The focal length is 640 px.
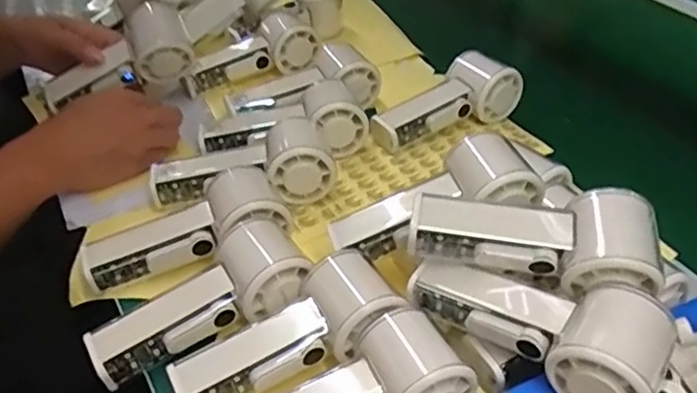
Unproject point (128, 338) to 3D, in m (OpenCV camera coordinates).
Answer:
(-0.143, 0.092, 0.417)

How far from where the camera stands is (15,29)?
2.085ft

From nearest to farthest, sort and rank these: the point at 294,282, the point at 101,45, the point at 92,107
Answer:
the point at 294,282 → the point at 92,107 → the point at 101,45

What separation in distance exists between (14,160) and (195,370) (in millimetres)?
251

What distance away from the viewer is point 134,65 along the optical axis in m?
0.635

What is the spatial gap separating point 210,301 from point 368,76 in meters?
0.308

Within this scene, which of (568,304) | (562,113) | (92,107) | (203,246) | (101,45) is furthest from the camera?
(562,113)

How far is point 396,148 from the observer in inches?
23.71

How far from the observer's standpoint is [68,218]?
539 mm

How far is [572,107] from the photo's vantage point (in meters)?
1.017

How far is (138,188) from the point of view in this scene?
570 mm

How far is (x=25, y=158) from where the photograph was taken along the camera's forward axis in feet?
1.722

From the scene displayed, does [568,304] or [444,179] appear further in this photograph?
[444,179]

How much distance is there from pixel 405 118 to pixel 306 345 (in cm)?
27.2

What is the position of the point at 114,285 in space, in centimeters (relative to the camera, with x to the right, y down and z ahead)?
(-17.4, 6.6, 47.8)

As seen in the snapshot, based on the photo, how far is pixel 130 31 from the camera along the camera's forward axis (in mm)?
634

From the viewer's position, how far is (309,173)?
21.13 inches

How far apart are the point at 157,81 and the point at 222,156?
16.8 centimetres

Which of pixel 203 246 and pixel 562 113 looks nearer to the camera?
pixel 203 246

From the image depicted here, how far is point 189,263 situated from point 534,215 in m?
0.256

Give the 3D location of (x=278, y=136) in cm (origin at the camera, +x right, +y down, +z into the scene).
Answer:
(-6.2, -5.3, 56.8)

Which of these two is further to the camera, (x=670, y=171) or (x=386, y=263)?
(x=670, y=171)

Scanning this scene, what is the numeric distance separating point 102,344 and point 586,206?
1.048ft
